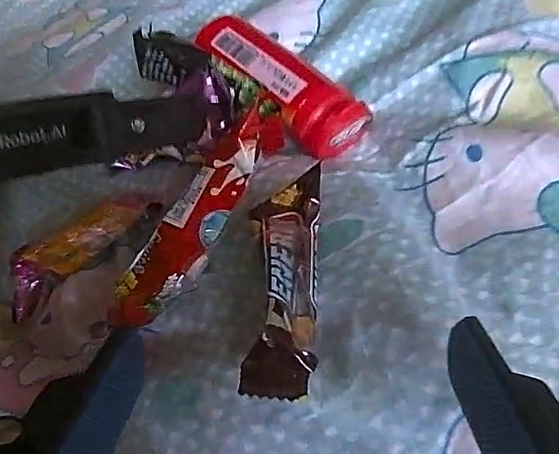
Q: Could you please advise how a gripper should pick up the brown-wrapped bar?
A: Gently, across its middle
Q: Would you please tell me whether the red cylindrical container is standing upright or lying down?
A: Lying on its side
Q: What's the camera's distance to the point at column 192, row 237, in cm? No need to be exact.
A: It's roughly 18 cm from the lens.
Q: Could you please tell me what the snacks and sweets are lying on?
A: They are lying on a light blue-green fabric with a cartoon cat print.
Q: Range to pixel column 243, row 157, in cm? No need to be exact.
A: Close to 19 cm.
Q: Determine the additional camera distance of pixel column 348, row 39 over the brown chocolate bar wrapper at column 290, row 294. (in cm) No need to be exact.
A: Roughly 9 cm.
